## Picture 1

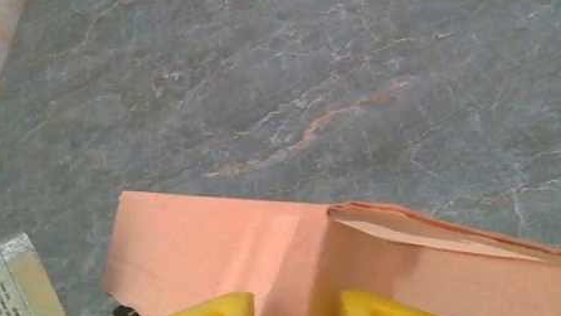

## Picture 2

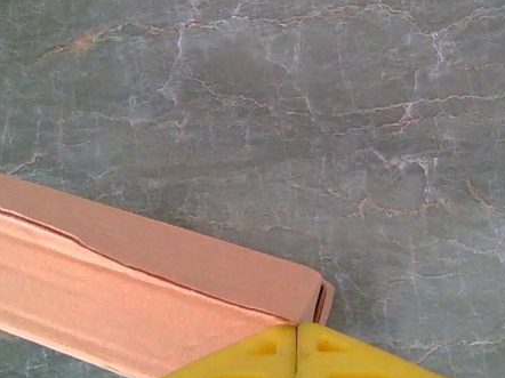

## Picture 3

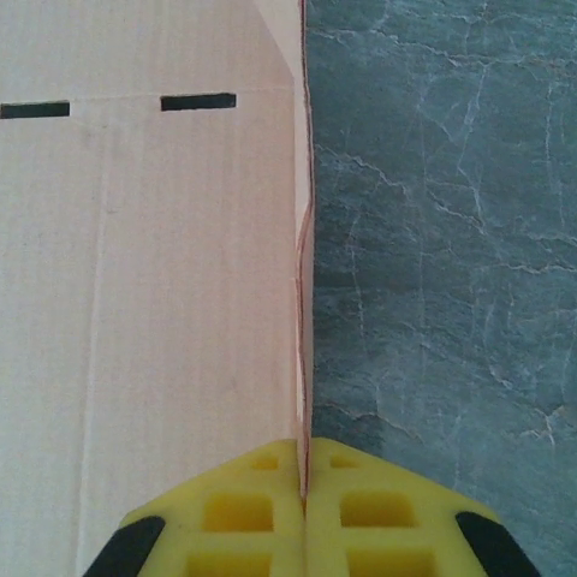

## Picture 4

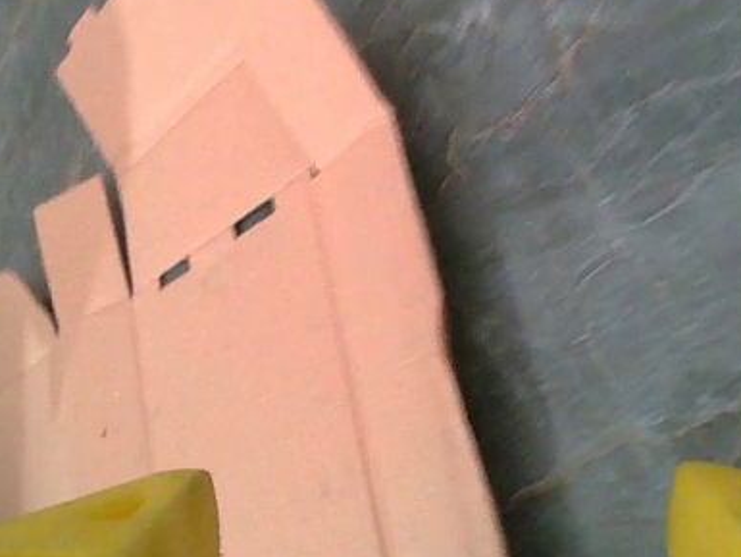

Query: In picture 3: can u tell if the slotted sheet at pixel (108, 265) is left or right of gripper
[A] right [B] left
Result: [B]
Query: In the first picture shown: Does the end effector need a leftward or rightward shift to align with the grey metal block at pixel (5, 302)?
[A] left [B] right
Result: [A]
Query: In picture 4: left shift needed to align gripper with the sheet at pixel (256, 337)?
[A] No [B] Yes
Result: [B]
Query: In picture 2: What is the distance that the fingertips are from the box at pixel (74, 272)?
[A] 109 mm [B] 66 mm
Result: [B]
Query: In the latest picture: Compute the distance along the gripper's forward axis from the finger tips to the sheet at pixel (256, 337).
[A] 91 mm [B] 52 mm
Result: [A]
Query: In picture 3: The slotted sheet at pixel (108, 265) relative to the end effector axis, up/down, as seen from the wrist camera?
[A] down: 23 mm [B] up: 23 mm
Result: [B]
